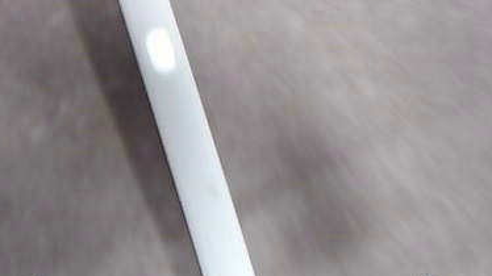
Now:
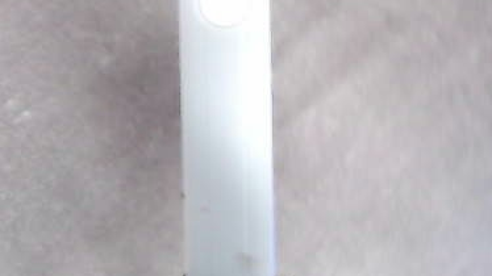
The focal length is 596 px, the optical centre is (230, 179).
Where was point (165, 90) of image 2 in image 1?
[110, 195]
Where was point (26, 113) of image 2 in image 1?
out of view
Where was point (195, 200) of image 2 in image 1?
moved
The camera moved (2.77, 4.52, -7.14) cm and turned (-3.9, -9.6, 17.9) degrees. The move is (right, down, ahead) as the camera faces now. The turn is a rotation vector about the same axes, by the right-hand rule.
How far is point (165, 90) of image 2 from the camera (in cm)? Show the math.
In image 1: (110, 195)
Lens distortion: small
Corrected for the turn = (110, 195) rotated by (3.9, 9.6, -17.9) degrees = (214, 175)
Shift in y = 175 - 90 = 85 px
Pixels from centre = 175 - 179 = -4 px
Depth = (focal length * move down - pixels from centre * move ahead) / shift = (596 * 4.52 - (-4) * (-7.14)) / 85 = (2693.92 - 28.56) / 85 = 2665.36 / 85 = 31.4 cm
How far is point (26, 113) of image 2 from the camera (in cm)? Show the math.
In image 1: out of view, so can't triangulate
Estimated depth ~ 31.6 cm
